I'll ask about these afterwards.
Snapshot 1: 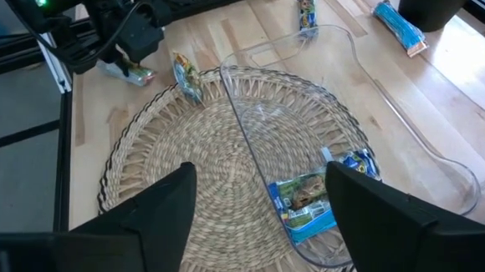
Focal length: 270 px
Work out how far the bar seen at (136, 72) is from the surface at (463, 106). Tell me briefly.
Looks like 51.1 centimetres.

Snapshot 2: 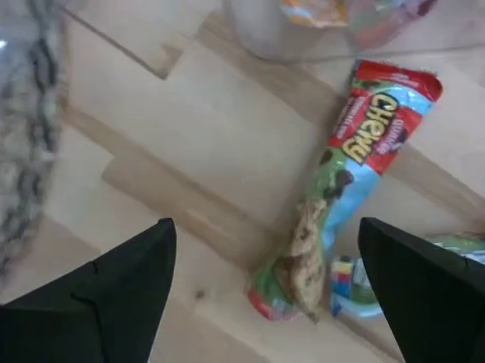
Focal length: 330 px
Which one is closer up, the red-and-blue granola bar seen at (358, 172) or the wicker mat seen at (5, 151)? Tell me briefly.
The red-and-blue granola bar is nearer the lens.

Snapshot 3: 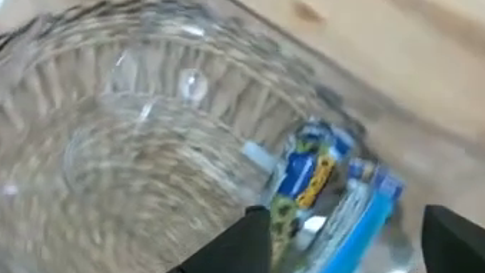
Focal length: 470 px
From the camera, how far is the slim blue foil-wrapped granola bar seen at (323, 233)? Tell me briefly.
Approximately 25.7 centimetres.

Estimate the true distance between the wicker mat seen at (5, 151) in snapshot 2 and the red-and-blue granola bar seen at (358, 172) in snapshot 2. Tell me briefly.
About 16.5 centimetres.

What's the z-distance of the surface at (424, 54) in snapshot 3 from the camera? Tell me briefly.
It's about 27.5 centimetres away.

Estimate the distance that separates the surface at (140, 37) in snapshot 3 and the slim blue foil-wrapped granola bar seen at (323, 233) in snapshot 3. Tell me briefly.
Somewhere around 17.8 centimetres.

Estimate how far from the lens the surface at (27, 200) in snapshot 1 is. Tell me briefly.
About 135.1 centimetres from the camera.

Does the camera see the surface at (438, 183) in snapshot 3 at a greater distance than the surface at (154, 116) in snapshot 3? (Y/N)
N

